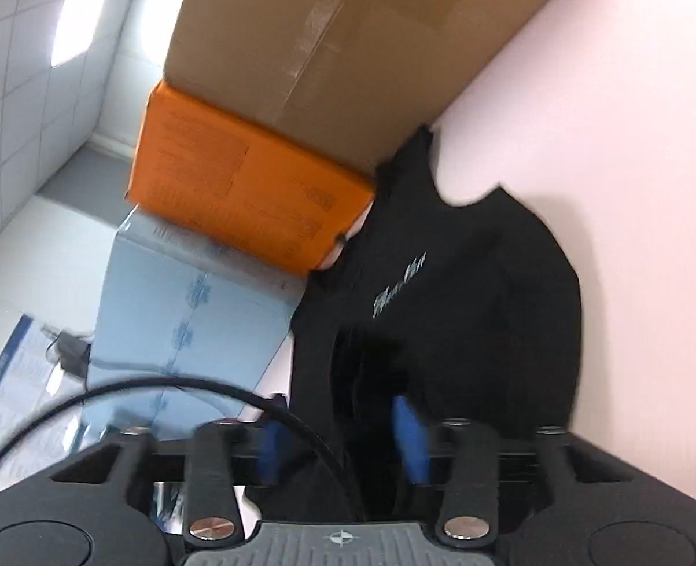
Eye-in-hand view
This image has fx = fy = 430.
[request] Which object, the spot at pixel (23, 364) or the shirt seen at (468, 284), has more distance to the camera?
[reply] the spot at pixel (23, 364)
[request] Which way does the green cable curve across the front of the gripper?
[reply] The cable is black, not green, and it arches up from the left and then down toward the middle of the gripper.
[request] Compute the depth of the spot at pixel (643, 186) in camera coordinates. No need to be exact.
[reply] Looks like 16 cm.
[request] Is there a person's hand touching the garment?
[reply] No, no hand is visible.
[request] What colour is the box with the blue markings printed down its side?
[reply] That box is light blue.
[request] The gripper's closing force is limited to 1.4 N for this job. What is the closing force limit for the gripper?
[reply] The closing force limit is 1.4 N.
